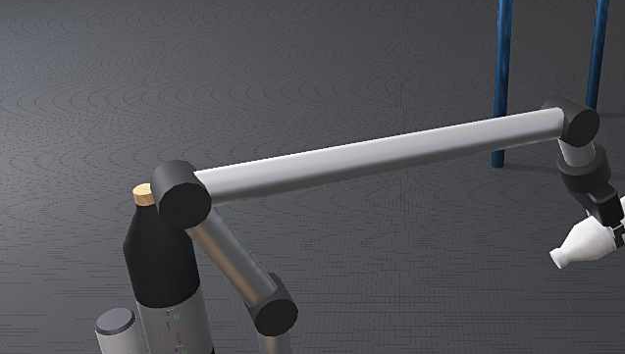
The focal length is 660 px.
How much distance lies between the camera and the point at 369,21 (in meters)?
2.588

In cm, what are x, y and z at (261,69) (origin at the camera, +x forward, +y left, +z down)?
(217.5, 16.7, -35.5)

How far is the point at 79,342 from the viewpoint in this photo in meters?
1.077

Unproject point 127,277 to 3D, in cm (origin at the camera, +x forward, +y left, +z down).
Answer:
(122.1, 33.4, 18.0)

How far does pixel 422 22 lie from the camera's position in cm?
252.1

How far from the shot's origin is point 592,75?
159.9 centimetres

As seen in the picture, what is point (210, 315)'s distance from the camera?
1.105 metres

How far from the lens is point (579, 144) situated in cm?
86.2

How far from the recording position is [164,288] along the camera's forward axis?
34.35 inches

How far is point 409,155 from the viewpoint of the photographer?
2.573ft

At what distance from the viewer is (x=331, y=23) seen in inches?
102.48

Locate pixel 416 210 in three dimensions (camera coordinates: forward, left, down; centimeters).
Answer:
(133.1, -21.1, 6.8)

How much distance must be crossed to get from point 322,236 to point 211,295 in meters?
0.247

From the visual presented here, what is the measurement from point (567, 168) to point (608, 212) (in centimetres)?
8.7
